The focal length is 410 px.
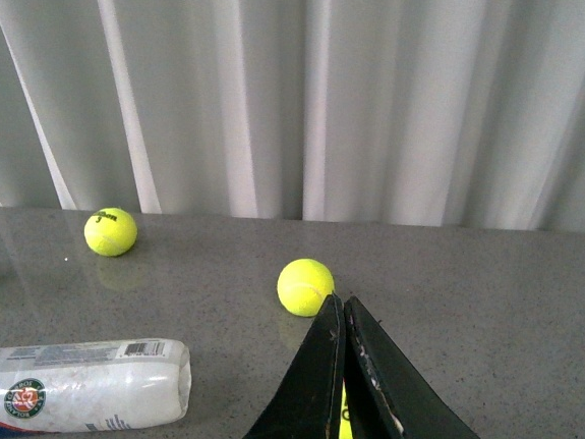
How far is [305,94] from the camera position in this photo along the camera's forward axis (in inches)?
23.45

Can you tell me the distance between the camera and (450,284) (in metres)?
0.548

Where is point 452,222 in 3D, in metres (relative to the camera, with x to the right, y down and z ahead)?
(0.282, 0.005, 0.710)

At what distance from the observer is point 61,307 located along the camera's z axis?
0.510m

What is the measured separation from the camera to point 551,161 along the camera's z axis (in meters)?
0.604

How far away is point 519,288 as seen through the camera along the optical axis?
540 mm

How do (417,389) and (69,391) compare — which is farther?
(69,391)

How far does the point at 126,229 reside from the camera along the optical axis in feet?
1.921

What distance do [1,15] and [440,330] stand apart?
27.08 inches

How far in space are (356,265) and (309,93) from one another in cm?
25.8

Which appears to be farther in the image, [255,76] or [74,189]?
[74,189]

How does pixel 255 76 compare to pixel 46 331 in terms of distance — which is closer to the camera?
pixel 46 331

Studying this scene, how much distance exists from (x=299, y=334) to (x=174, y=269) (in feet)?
0.711

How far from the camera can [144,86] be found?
58.4cm

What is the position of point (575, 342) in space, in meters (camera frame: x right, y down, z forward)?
(0.325, 0.142, 0.457)

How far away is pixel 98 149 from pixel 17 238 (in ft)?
0.621

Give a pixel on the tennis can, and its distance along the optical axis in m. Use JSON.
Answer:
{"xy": [76, 384], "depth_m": 0.330}

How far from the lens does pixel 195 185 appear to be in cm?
71.0
